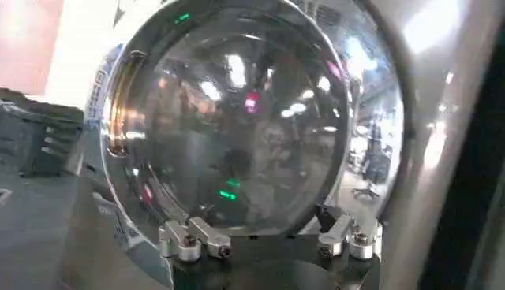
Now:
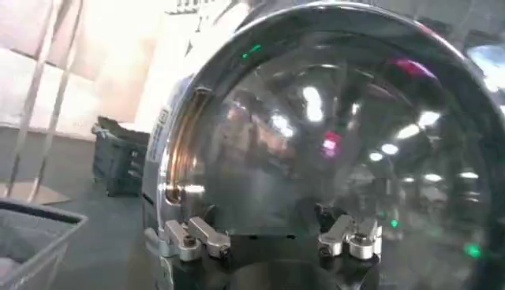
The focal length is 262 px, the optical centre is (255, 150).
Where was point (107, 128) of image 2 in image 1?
[11, 100]
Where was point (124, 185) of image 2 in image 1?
[40, 164]
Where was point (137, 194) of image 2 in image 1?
[58, 173]
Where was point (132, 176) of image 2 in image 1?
[48, 153]
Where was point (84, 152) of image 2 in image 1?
out of view
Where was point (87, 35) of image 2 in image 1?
out of view
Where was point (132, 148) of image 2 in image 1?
[47, 123]
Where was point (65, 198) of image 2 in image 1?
out of view
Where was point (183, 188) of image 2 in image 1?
[124, 143]
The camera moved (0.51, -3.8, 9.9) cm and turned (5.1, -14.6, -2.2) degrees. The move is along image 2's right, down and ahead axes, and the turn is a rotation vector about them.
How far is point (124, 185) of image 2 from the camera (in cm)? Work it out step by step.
In image 1: (40, 164)
Lens distortion: small
Without the rotation = (40, 164) rotated by (-5.1, 14.6, 2.2) degrees = (132, 178)
Parallax in x = 132 - 124 = 8 px, too small to triangulate
Depth ≈ 170.7 cm
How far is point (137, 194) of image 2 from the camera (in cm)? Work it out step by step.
In image 1: (58, 173)
Lens distortion: small
Without the rotation = (58, 173) rotated by (-5.1, 14.6, 2.2) degrees = (145, 187)
Parallax in x = 145 - 137 = 8 px, too small to triangulate
Depth ≈ 181.1 cm
